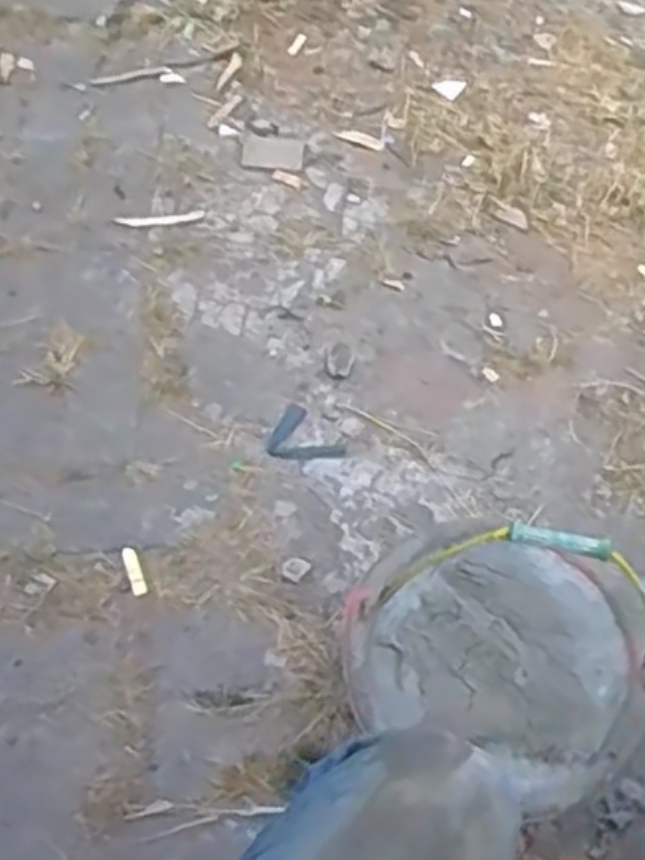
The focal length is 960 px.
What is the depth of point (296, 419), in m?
1.208
